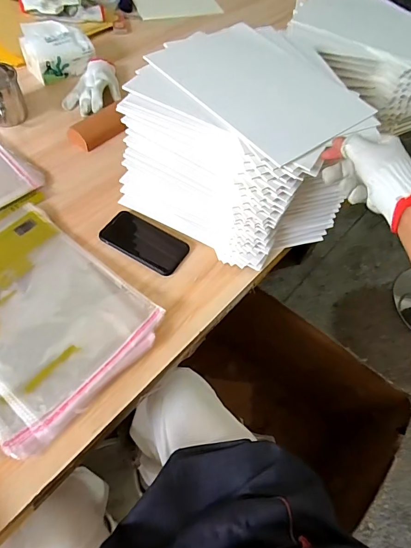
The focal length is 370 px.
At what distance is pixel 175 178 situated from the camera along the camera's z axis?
611 mm

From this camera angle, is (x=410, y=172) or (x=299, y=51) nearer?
(x=410, y=172)

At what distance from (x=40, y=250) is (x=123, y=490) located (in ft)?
2.286

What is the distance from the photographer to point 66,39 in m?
0.811

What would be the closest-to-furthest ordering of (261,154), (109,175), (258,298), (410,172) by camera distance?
(410,172)
(261,154)
(109,175)
(258,298)

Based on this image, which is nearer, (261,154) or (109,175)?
(261,154)

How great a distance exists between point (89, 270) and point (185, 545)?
398 mm

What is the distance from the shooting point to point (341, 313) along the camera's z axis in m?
1.582

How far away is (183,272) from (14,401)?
0.308m

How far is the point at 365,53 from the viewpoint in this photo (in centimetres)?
71.9

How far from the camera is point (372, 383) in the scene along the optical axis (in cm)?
92.6

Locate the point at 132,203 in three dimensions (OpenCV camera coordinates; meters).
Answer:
(-0.136, -0.130, 0.684)

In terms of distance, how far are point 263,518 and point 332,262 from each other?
4.682 feet

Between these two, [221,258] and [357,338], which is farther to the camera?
[357,338]

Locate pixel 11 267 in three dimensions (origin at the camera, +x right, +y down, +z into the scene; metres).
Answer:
(-0.315, -0.011, 0.598)

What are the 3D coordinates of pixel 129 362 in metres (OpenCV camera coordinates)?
(-0.110, 0.127, 0.531)

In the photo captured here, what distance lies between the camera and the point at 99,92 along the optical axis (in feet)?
2.558

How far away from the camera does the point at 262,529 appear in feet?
1.472

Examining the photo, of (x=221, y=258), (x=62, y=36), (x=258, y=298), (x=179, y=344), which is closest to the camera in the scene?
(x=179, y=344)

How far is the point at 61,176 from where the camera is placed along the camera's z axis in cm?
70.8

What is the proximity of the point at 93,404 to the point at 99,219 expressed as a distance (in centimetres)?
32.8

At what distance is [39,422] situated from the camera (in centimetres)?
47.6

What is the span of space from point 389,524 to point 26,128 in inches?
58.76
